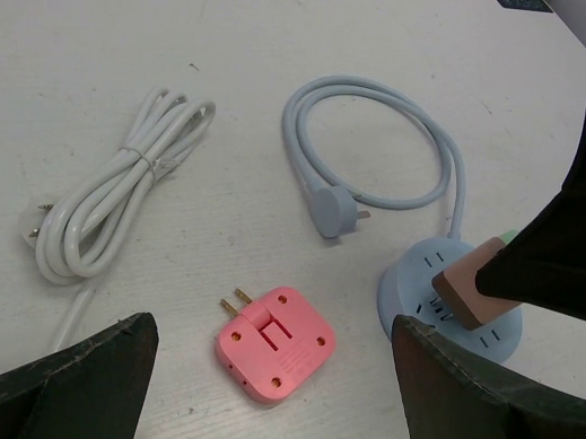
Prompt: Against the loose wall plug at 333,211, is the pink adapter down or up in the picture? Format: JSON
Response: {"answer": "down"}

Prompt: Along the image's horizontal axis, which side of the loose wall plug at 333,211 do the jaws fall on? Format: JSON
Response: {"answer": "left"}

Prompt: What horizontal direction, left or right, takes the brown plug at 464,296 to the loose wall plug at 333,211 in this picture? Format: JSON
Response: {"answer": "left"}

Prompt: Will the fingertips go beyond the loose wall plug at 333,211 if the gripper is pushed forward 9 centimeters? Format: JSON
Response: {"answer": false}

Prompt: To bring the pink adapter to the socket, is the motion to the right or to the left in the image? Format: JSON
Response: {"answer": "right"}

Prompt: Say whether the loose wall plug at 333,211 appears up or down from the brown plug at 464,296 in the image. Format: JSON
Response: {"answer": "up"}

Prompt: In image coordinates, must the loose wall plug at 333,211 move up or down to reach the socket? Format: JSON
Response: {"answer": "down"}

